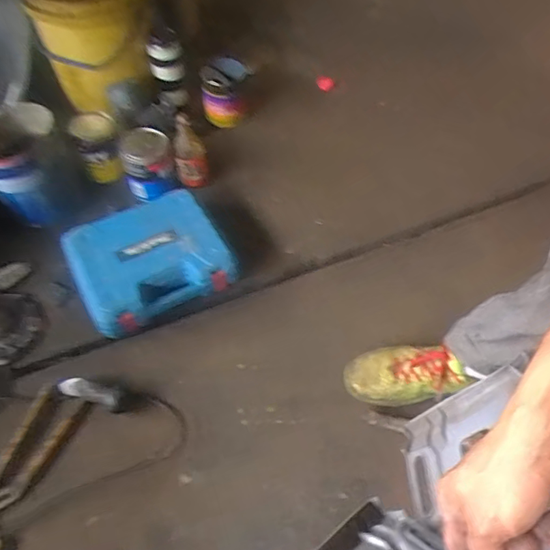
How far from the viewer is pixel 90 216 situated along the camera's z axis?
43.23 inches

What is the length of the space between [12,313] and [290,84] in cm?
90.9

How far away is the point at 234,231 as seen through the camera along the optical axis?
3.453 ft

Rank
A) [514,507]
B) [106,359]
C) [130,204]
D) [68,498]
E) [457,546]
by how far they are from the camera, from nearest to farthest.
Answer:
[514,507] → [457,546] → [68,498] → [106,359] → [130,204]

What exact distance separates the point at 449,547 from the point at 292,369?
0.568 m

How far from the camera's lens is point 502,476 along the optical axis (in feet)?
1.047

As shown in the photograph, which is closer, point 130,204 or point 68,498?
point 68,498

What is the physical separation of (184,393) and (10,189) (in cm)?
52.6

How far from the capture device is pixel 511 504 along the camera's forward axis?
0.316 m

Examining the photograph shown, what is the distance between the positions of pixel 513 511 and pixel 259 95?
3.756 ft

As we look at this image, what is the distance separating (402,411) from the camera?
33.28 inches

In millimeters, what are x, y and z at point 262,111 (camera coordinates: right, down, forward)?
(-30, -414, 1288)

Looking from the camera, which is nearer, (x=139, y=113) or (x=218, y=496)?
(x=218, y=496)

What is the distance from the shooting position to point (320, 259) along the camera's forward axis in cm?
103.7

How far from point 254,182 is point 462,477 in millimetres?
974

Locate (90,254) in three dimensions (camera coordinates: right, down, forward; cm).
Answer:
(-33.6, -3.7, 93.2)

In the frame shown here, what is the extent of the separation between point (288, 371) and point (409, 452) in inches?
16.23

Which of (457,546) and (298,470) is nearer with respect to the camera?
(457,546)

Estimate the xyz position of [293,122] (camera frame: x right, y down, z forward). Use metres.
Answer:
(0.049, -0.398, 1.335)

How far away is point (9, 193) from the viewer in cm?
100.6

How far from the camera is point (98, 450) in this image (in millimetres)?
818

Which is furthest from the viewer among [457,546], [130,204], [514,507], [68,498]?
[130,204]

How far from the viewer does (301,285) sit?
3.293 ft
